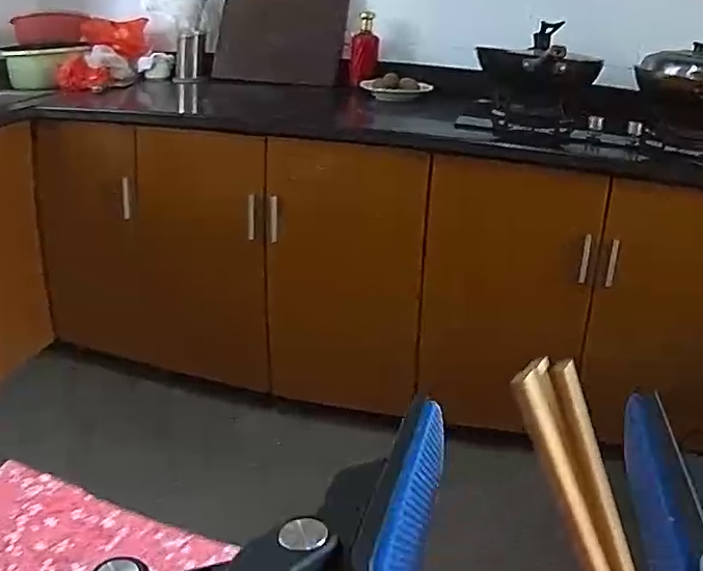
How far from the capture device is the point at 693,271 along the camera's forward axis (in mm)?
1225

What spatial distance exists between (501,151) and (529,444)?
0.749 metres

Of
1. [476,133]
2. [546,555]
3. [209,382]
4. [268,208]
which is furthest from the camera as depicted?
[209,382]

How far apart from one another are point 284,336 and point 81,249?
64.7 centimetres

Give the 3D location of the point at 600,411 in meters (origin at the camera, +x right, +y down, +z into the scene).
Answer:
(0.581, 0.308, 1.425)

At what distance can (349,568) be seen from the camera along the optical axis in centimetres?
8.1

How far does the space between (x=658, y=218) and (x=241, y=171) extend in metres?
0.928

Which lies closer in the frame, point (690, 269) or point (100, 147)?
point (690, 269)

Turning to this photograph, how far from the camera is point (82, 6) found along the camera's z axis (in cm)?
207.7

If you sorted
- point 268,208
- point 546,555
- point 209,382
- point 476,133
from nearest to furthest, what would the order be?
point 546,555
point 476,133
point 268,208
point 209,382

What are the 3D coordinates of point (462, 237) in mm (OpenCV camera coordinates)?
(237, -103, 1353)

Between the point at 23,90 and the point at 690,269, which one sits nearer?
the point at 690,269

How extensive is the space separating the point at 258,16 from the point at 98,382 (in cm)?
116.0

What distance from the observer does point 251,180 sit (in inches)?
57.08

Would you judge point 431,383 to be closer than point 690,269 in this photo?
No

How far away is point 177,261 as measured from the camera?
159.9cm

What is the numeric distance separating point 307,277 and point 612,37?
106.1 cm

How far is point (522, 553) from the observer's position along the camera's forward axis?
3.955 ft

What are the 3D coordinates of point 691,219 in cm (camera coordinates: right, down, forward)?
(69.6, -13.5, 118.6)

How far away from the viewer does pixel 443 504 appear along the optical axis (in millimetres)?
1355

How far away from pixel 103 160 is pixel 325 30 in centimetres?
73.7

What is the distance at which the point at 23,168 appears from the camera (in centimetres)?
161.8

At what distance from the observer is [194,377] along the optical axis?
1797 millimetres
